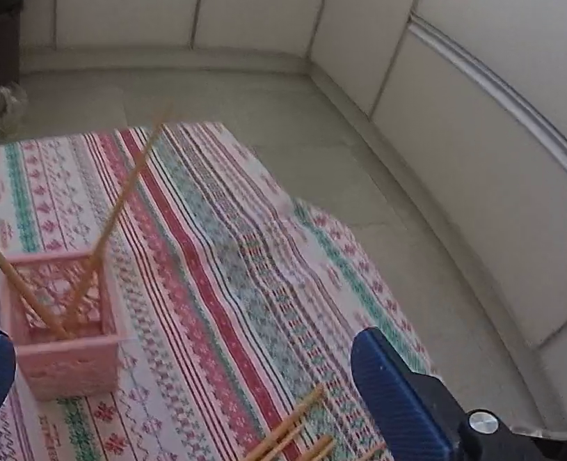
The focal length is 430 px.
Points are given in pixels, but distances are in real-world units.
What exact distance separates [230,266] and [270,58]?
1.080 metres

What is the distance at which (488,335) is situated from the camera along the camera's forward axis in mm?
851

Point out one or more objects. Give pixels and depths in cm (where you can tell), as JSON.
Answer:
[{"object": "pink perforated basket", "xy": [67, 334]}, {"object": "patterned tablecloth", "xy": [198, 251], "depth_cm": 42.2}]

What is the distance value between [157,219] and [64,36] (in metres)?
0.879

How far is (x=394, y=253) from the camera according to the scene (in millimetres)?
936

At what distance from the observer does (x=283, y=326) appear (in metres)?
0.402

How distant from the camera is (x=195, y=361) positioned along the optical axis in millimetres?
348

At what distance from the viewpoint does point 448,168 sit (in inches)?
36.28

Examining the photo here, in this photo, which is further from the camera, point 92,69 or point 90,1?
point 92,69

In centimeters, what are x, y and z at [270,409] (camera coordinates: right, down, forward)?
(-0.5, 14.9, 33.9)

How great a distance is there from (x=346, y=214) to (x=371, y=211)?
7.7cm

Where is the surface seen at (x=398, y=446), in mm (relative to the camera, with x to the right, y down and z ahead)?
(30, 50, 91)

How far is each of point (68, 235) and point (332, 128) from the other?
97.7 cm

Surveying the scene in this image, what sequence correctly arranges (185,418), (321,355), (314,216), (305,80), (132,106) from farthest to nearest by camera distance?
(305,80) → (132,106) → (314,216) → (321,355) → (185,418)

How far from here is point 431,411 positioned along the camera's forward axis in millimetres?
83

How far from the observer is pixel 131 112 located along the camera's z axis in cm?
101.9

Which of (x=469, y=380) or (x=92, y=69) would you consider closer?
(x=469, y=380)

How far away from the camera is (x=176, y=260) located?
40.9 centimetres
